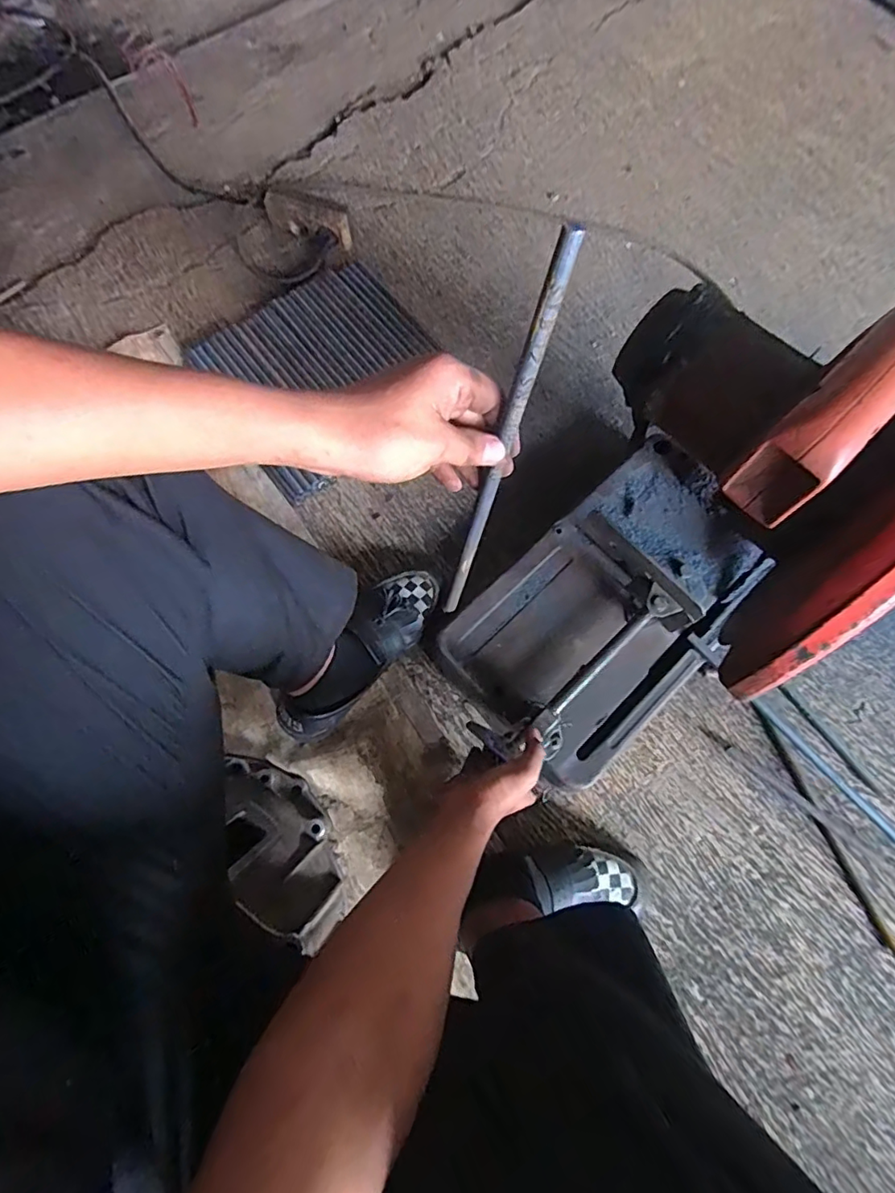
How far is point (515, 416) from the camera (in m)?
0.353
